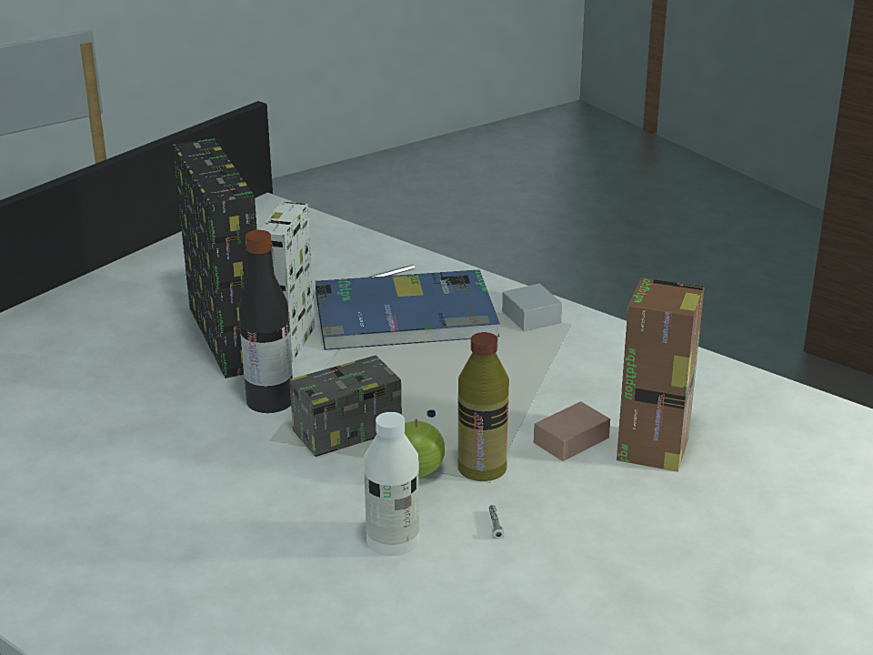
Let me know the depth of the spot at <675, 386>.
1.58 meters
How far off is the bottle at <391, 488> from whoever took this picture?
1.45 meters
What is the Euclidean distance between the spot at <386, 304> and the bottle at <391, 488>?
0.53 meters
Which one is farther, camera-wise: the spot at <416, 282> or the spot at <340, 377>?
The spot at <416, 282>
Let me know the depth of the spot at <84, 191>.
2.02 meters
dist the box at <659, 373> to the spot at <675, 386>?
0.02 meters
